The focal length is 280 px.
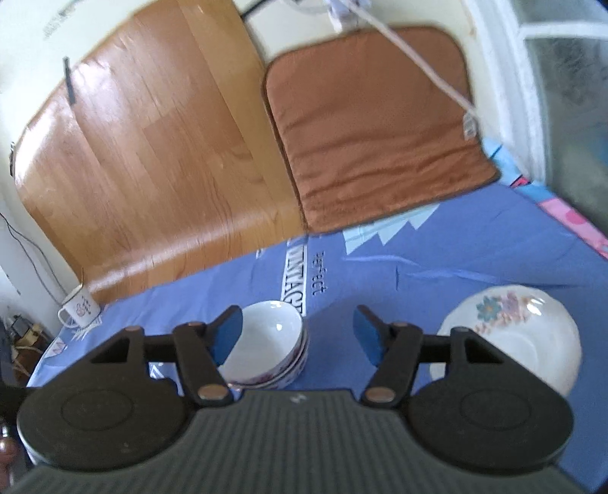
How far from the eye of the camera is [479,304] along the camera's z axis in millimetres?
185

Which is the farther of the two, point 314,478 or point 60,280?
point 60,280

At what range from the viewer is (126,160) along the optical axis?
51.2 cm

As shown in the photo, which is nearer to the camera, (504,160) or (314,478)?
(314,478)

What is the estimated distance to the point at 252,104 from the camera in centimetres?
45.6

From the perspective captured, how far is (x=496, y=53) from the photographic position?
33.6 cm

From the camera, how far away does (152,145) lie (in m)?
0.50

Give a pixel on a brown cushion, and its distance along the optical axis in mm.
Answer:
(374, 129), 451 mm

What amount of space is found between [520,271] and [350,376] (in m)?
0.20

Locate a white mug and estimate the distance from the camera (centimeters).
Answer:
(79, 306), 55.5 centimeters

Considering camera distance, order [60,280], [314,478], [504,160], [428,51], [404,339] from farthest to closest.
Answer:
[60,280] > [504,160] > [428,51] > [404,339] > [314,478]

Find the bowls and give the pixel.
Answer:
(272, 338)

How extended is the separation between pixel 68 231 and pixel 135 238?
249 mm

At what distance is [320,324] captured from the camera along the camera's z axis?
0.954ft

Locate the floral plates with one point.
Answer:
[521,326]

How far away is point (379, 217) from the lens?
438mm

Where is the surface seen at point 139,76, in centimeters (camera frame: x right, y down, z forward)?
(-30.6, -32.5, 41.9)

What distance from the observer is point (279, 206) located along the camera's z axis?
0.55m

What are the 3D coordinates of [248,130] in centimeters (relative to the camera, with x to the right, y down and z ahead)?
(-8.7, -20.6, 48.2)

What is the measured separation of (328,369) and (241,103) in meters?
0.44

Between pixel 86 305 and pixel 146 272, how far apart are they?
0.20 m
